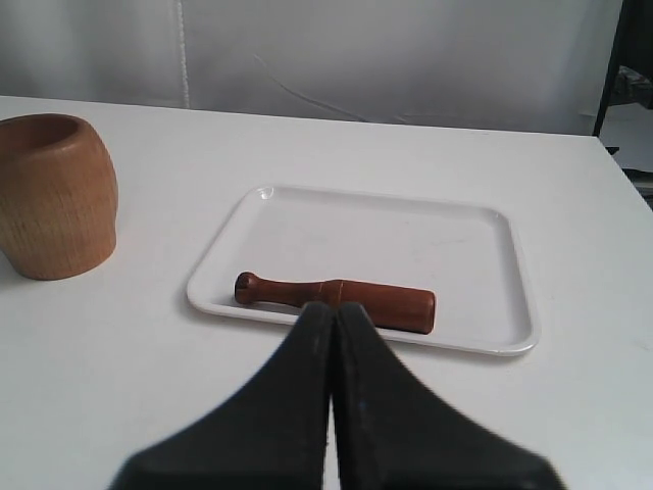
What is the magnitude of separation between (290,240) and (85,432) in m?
0.228

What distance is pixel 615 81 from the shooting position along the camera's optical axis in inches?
29.86

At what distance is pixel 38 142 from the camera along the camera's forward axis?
406 millimetres

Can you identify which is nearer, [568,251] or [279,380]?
[279,380]

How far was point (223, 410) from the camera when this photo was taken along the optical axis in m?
0.070

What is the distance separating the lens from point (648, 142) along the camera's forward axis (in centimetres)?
112.2

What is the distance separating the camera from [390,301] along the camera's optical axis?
35.7cm

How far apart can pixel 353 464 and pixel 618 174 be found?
653 millimetres

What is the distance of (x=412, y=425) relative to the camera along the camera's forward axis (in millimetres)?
66

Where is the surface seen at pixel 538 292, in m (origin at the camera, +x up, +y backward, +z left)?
(-0.056, -0.417, -0.176)

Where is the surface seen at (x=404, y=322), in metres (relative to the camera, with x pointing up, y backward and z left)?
(-0.069, -0.357, -0.056)

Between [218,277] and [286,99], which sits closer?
[218,277]

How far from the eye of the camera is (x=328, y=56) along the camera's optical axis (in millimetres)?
781

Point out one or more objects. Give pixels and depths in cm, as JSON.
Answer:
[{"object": "mortar", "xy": [54, 194], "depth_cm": 36.6}, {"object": "tray", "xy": [388, 231], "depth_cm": 48.6}, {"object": "pestle", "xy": [392, 305], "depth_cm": 35.6}]

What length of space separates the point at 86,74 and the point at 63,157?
53.7cm

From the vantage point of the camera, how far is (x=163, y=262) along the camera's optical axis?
0.436 metres

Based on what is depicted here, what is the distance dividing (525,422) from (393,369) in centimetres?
27.3

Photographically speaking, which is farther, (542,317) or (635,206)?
(635,206)
